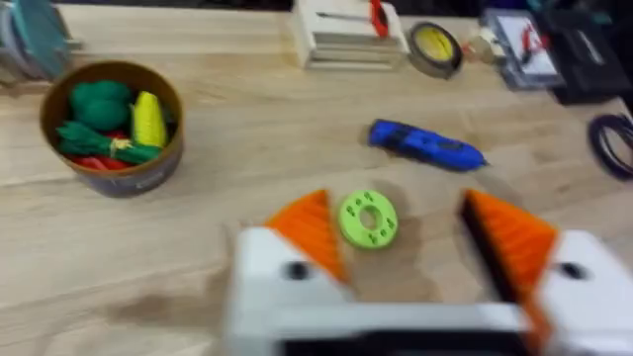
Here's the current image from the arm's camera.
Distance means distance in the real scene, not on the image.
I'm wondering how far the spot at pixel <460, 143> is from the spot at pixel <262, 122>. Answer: 327 mm
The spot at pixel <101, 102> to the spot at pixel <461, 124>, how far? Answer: 581 mm
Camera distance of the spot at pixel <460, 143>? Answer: 599 mm
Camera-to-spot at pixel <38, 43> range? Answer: 404 mm
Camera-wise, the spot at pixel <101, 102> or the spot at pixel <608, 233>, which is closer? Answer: The spot at pixel <101, 102>
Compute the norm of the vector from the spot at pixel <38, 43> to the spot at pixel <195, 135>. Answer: 199 mm
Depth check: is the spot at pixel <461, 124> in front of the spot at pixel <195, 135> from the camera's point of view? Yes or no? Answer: No
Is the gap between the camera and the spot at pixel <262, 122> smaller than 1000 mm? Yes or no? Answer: Yes
